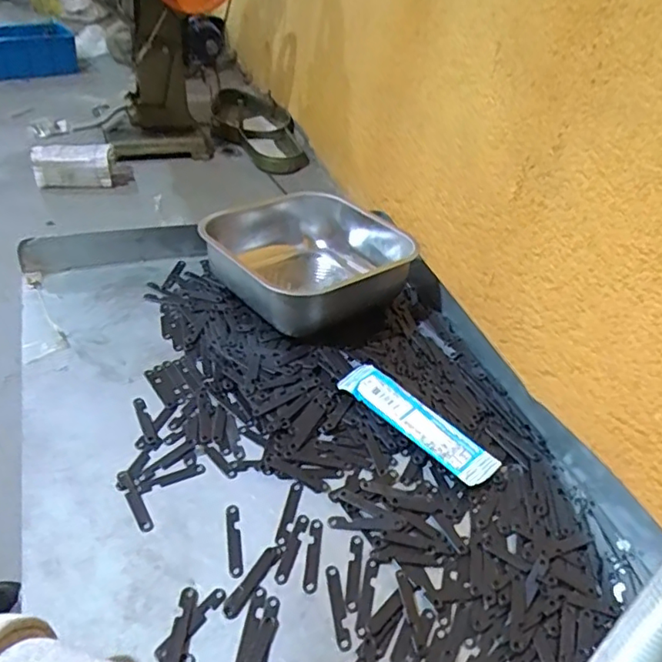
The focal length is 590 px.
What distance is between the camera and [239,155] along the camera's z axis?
256.4 cm

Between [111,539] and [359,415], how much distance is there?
0.206m

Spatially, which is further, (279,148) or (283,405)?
(279,148)

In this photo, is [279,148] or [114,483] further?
[279,148]

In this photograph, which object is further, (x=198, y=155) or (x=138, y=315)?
(x=198, y=155)

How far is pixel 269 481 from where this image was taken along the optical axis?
435 mm

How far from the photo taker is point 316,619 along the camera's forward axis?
0.363m

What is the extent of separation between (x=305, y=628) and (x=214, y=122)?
2.470 meters

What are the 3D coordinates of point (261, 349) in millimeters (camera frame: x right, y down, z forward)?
(-63, 17, 532)

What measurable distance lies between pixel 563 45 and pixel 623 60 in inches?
6.42

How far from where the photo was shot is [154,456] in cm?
43.8

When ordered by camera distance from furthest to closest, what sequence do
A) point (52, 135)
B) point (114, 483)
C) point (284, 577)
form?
point (52, 135) > point (114, 483) > point (284, 577)

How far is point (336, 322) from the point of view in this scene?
0.545m

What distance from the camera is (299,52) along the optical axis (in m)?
2.450

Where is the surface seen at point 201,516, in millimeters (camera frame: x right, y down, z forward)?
(-89, 128, 406)

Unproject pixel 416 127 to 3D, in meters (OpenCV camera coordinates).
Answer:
(0.256, -0.608, 1.759)

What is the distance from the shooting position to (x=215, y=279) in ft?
2.019

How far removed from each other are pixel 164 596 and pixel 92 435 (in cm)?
14.4

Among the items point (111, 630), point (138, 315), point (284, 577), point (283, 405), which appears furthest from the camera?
point (138, 315)

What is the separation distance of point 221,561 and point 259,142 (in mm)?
2421

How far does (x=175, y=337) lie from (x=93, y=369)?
3.04 inches

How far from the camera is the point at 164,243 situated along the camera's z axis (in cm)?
62.7

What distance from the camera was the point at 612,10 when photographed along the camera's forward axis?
3.907 ft
